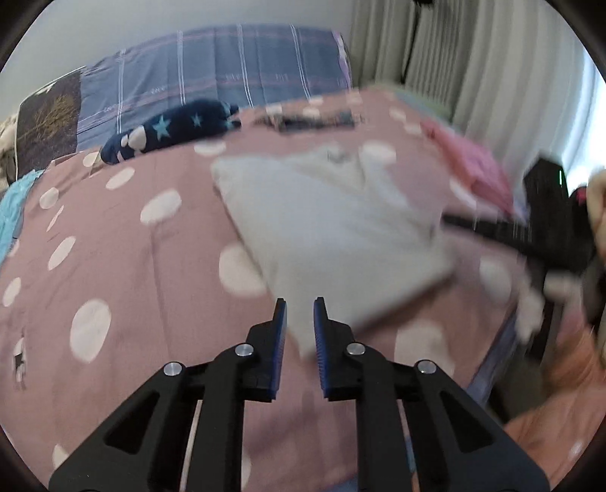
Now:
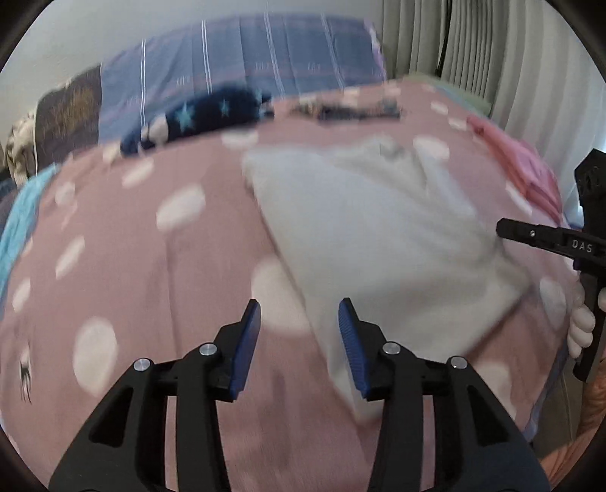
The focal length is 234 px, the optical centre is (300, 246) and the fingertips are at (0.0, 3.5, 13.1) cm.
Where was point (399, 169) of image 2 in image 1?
[344, 172]
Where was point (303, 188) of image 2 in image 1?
[260, 189]
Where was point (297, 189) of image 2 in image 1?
[255, 190]
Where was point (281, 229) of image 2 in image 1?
[245, 222]
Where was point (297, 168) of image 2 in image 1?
[258, 172]
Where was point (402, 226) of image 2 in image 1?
[344, 218]
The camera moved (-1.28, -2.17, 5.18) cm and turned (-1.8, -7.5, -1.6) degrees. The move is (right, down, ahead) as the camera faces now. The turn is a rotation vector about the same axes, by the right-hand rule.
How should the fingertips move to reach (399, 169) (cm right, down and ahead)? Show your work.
Same point in image 1: (344, 172)
Lens distortion: too large to triangulate
Depth by eye: about 25.8 cm
Right of the camera: about 12.2 cm
Down from the camera: about -9.4 cm
From the fingertips = (right, down, depth) - fingertips = (12.2, -9.4, 25.8) - (0.0, 3.5, 13.1) = (12.2, -12.9, 12.7) cm
Would closing now pinch that exact spot? no
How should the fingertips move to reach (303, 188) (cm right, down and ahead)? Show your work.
Same point in image 1: (260, 189)
Lens distortion: too large to triangulate
Depth by eye: about 21.6 cm
Right of the camera = (x - centre x) * depth / focal length = (303 - 300) * 21.6 / 234 = 0.3 cm
Down from the camera = (y - centre y) * depth / focal length = (188 - 246) * 21.6 / 234 = -5.4 cm
From the fingertips = (right, down, depth) - fingertips = (0.3, -5.4, 21.6) - (0.0, 3.5, 13.1) = (0.3, -8.9, 8.5) cm
Would closing now pinch that exact spot? no
